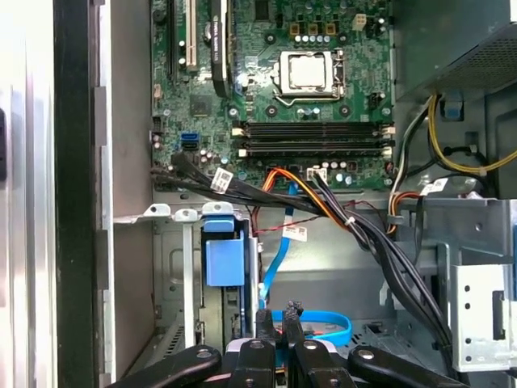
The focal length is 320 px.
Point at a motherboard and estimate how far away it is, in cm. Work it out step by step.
Position in the image: (266, 84)
Edge pixels: (153, 95), (391, 95)
Size in pixels = 391 - 153 = 238 px
Actual size ≈ 24.2 cm
Distance = focal length * actual size / size in pixels = 320 * 24.2 / 238 = 32.5 cm
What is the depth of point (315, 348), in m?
0.112
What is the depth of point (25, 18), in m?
0.333
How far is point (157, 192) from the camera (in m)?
0.323
